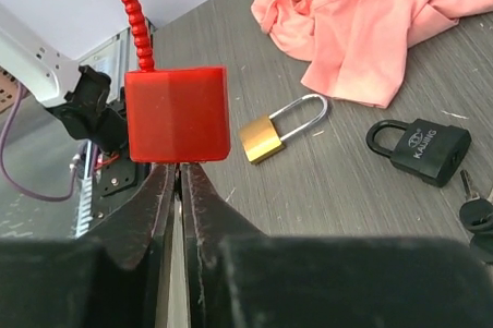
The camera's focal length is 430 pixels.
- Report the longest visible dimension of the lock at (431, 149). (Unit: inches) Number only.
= 3.4
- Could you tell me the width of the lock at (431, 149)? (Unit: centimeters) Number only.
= 5.3
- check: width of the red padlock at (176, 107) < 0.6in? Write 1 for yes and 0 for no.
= 0
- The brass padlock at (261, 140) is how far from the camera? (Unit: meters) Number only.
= 0.522
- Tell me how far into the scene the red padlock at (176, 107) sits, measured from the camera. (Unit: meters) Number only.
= 0.138
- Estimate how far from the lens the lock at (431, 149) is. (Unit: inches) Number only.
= 15.2
